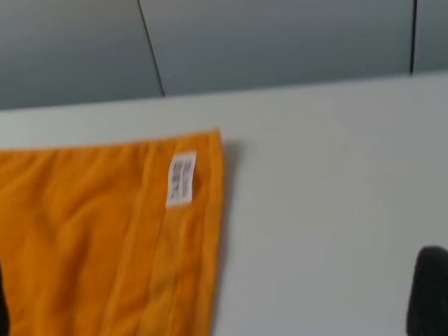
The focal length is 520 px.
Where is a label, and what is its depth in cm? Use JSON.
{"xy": [183, 165], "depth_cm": 57.3}
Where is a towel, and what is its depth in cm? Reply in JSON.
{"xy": [100, 260], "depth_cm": 49.5}
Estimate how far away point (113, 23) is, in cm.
76.3
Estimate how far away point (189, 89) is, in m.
0.815
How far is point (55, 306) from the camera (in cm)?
45.9
